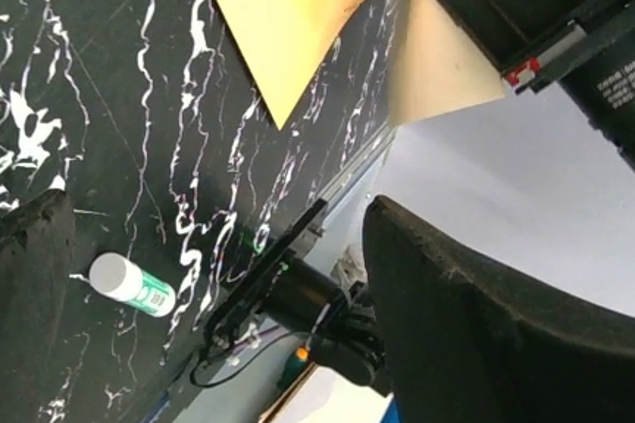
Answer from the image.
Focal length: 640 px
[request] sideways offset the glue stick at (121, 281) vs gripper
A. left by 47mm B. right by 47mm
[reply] A
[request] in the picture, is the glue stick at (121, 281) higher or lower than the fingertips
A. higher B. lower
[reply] B
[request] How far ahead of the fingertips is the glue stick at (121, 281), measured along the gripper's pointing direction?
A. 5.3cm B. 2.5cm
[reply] A
